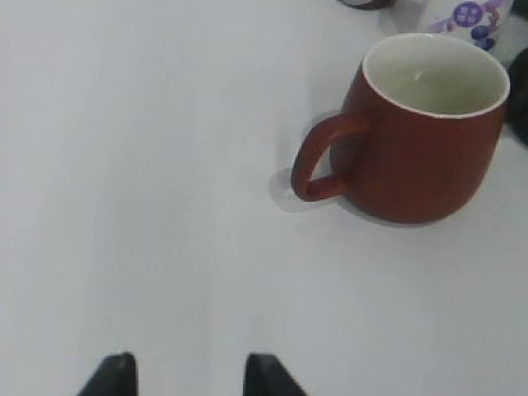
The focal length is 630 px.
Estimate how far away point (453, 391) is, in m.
0.304
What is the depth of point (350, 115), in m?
0.352
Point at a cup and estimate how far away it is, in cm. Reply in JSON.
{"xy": [417, 125], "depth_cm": 32.6}
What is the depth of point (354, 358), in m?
0.317
